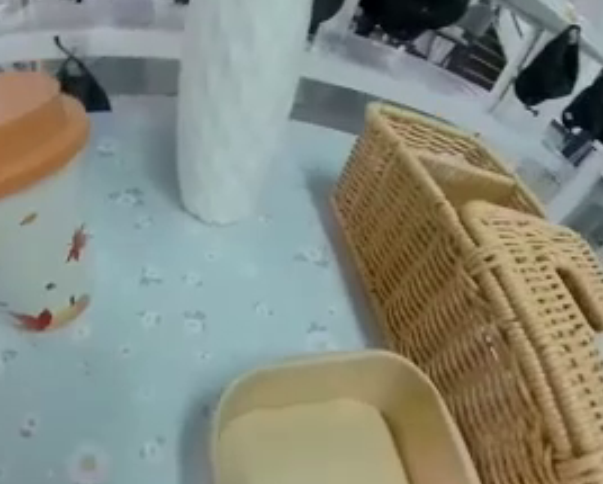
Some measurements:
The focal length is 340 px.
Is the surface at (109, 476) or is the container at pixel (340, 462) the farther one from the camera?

The container at pixel (340, 462)

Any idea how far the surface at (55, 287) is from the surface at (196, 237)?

4.6 inches

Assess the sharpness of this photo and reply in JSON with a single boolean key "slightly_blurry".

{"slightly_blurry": true}

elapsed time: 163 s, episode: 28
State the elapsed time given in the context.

163 seconds

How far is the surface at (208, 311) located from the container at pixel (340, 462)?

4.8 inches

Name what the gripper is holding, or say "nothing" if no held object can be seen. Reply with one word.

Nothing

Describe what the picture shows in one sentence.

A woven basket, an empty beige tray, a textured white vase-like object and a white cup with an orange lid sit on a light blue floral surface.

